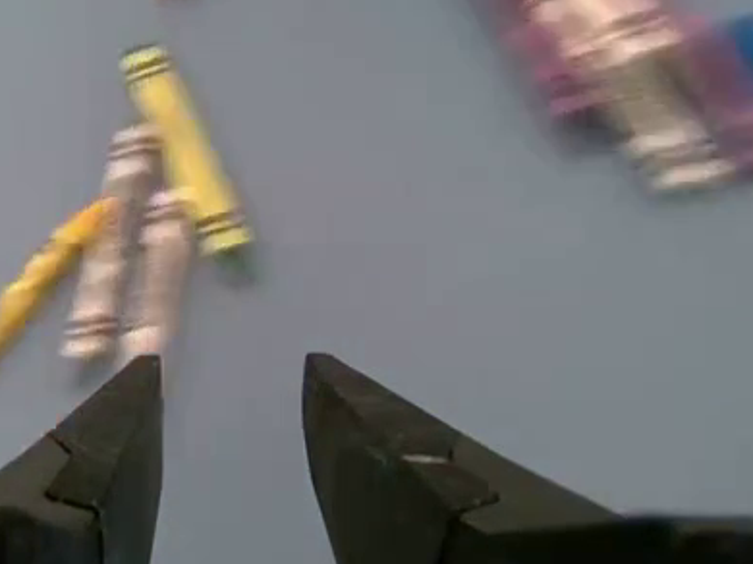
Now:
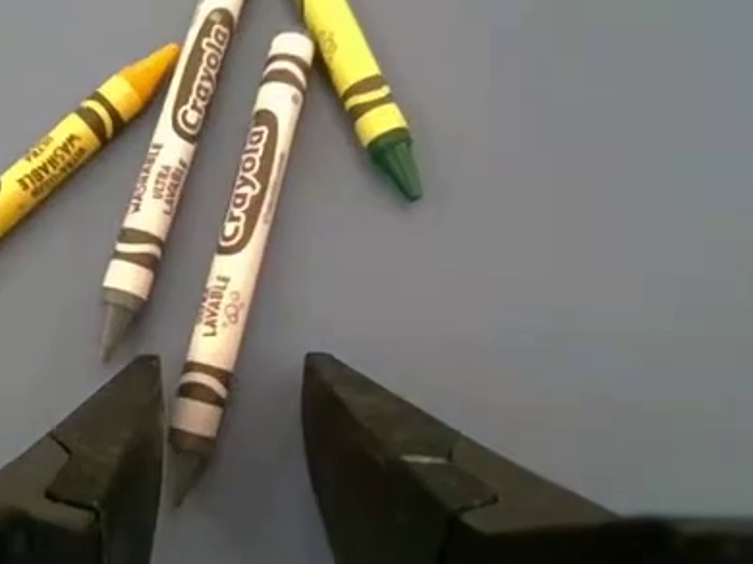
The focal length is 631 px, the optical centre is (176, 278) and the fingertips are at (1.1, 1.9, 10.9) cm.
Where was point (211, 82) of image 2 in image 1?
[130, 221]
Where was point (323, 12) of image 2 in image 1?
[190, 173]
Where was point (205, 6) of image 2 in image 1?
[120, 175]
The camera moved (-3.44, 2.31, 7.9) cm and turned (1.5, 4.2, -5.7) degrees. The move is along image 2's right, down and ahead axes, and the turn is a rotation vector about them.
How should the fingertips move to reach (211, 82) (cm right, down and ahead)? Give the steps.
Same point in image 1: (130, 221)
Lens distortion: small
Without the rotation = (130, 221) rotated by (-1.5, -4.2, 5.7) degrees = (89, 231)
Disparity in y = 231 − 82 = 149 px
Pixels from centre = 231 − 278 = -47 px
Depth = (focal length × move down − pixels from centre × move ahead) ÷ disparity = (631 × 2.31 − (-47) × 7.9) ÷ 149 = (1457.61 − (-371.3)) ÷ 149 = 1828.91 ÷ 149 = 12.3 cm
Right of the camera = (x − centre x) × depth ÷ focal length = (211 − 176) × 12.3 ÷ 631 = 0.7 cm
Down from the camera = (y − centre y) × depth ÷ focal length = (82 − 278) × 12.3 ÷ 631 = -3.8 cm
From the fingertips = (right, down, depth) − fingertips = (0.7, -3.8, 12.3) − (1.1, 1.9, 10.9) = (-0.4, -5.7, 1.4) cm
Between the fingers? no
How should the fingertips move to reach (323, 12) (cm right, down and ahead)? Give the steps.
Same point in image 1: (190, 173)
Lens distortion: small
Without the rotation = (190, 173) rotated by (-1.5, -4.2, 5.7) degrees = (153, 189)
Disparity in y = 189 − 12 = 177 px
Pixels from centre = 189 − 278 = -89 px
Depth = (focal length × move down − pixels from centre × move ahead) ÷ disparity = (631 × 2.31 − (-89) × 7.9) ÷ 177 = (1457.61 − (-703.1)) ÷ 177 = 2160.71 ÷ 177 = 12.2 cm
Right of the camera = (x − centre x) × depth ÷ focal length = (323 − 176) × 12.2 ÷ 631 = 2.8 cm
Down from the camera = (y − centre y) × depth ÷ focal length = (12 − 278) × 12.2 ÷ 631 = -5.1 cm
From the fingertips = (right, down, depth) − fingertips = (2.8, -5.1, 12.2) − (1.1, 1.9, 10.9) = (1.7, -7.0, 1.3) cm
Between the fingers? no
